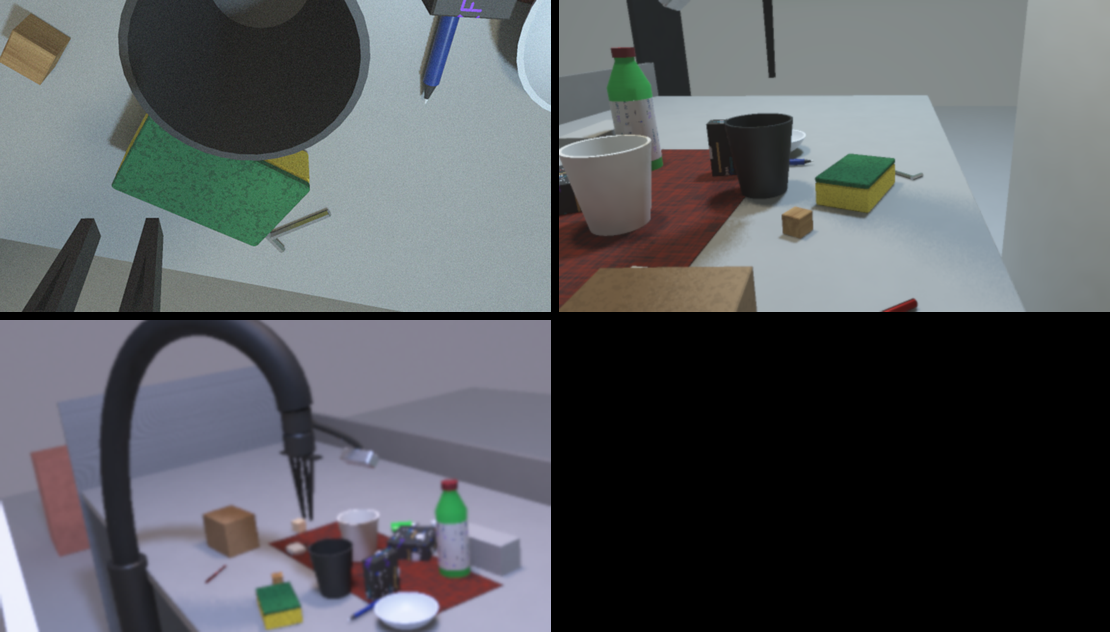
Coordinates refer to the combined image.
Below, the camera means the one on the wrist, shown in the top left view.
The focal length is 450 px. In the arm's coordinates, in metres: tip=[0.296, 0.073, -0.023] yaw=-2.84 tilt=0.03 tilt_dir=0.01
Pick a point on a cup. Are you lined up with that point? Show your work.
Cup: at (246, 70)
Spot straight below the gripper: (174, 88)
Offset right in the image: about 0.025 m
Offset up in the image: about -0.011 m, after correcting for the viewing angle (in raw pixels, the point is above the landing spot)
Image right, in the arm's axes = (cos(yaw), sin(yaw)) = (cos(-2.84), sin(-2.84)) = (-0.955, -0.297)
Image up, in the arm's axes = (-sin(yaw), cos(yaw)) = (0.297, -0.955)
Move = offset right * image right + offset up * image up = 0.025 * (-0.955, -0.297) + (-0.011) * (0.297, -0.955) = (-0.027, 0.003) m
New position = tip + move = (0.296, 0.073) + (-0.027, 0.003) = (0.269, 0.076) m
Length of the move = sqrt((-0.027)^2 + 0.003^2) = 0.027 m
Lined up (within 0.02 m)? 0.027 >= 0.02, so no
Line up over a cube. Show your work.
Cube: at (34, 48)
Spot straight below the gripper: (174, 88)
Offset right in the image: about -0.083 m
Offset up in the image: about -0.010 m, after correcting for the viewing angle (in raw pixels, the point is above the landing spot)
Image right, in the arm's axes = (cos(yaw), sin(yaw)) = (cos(-2.84), sin(-2.84)) = (-0.955, -0.297)
Image up, in the arm's axes = (-sin(yaw), cos(yaw)) = (0.297, -0.955)
Move = offset right * image right + offset up * image up = -0.083 * (-0.955, -0.297) + (-0.010) * (0.297, -0.955) = (0.076, 0.034) m
New position = tip + move = (0.296, 0.073) + (0.076, 0.034) = (0.372, 0.107) m
Length of the move = sqrt(0.076^2 + 0.034^2) = 0.083 m
Lined up before the move (within 0.02 m)? 0.083 >= 0.02, so no
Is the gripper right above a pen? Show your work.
Pen: at (439, 54)
Spot straight below the gripper: (174, 88)
Offset right in the image: about 0.122 m
Offset up in the image: about -0.018 m, after correcting for the viewing angle (in raw pixels, the point is above the landing spot)
Image right, in the arm's axes = (cos(yaw), sin(yaw)) = (cos(-2.84), sin(-2.84)) = (-0.955, -0.297)
Image up, in the arm's axes = (-sin(yaw), cos(yaw)) = (0.297, -0.955)
Move = offset right * image right + offset up * image up = 0.122 * (-0.955, -0.297) + (-0.018) * (0.297, -0.955) = (-0.122, -0.019) m
New position = tip + move = (0.296, 0.073) + (-0.122, -0.019) = (0.174, 0.054) m
Length of the move = sqrt((-0.122)^2 + (-0.019)^2) = 0.123 m
Lined up (within 0.02 m)? 0.123 >= 0.02, so no
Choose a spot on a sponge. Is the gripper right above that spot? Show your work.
Sponge: at (212, 184)
Spot straight below the gripper: (174, 88)
Offset right in the image: about 0.000 m
Offset up in the image: about -0.090 m
Image right, in the arm's axes = (cos(yaw), sin(yaw)) = (cos(-2.84), sin(-2.84)) = (-0.955, -0.297)
Image up, in the arm's axes = (-sin(yaw), cos(yaw)) = (0.297, -0.955)
Move = offset right * image right + offset up * image up = 0.000 * (-0.955, -0.297) + (-0.090) * (0.297, -0.955) = (-0.027, 0.086) m
New position = tip + move = (0.296, 0.073) + (-0.027, 0.086) = (0.269, 0.159) m
Length of the move = sqrt((-0.027)^2 + 0.086^2) = 0.090 m
Lined up (within 0.02 m)? 0.090 >= 0.02, so no
